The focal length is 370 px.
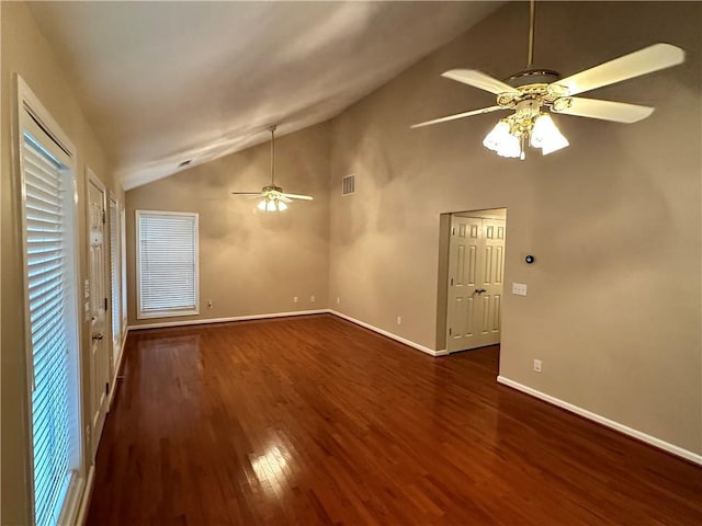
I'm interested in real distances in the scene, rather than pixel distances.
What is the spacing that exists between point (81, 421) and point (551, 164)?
14.5 ft

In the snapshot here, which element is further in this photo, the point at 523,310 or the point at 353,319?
the point at 353,319

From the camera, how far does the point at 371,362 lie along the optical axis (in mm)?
4996

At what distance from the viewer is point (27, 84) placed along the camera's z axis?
127 cm

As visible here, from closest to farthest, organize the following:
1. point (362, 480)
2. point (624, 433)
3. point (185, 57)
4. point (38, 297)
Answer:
1. point (38, 297)
2. point (185, 57)
3. point (362, 480)
4. point (624, 433)

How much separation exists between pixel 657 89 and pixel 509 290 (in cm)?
224

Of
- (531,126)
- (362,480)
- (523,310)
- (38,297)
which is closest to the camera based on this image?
(38,297)

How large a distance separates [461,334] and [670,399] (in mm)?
2693

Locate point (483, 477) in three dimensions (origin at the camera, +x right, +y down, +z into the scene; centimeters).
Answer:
(93, 151, 258)

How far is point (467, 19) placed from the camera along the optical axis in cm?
432

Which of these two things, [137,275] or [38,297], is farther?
[137,275]

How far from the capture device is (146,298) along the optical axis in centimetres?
649

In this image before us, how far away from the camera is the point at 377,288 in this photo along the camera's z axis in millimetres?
6457

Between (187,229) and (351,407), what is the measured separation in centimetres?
480

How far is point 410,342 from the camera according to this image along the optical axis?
572cm

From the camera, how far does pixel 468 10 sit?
4.08 m

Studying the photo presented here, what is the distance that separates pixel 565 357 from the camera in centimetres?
368

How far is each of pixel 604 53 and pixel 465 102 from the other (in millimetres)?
1585

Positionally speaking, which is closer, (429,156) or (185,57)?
(185,57)

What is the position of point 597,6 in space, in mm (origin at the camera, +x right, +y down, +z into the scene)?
(2239, -2339, 3328)

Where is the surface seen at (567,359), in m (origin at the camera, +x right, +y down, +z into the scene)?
(2.17, 0.97, 3.66)

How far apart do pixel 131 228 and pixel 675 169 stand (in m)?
7.18

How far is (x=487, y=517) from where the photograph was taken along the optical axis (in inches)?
86.6
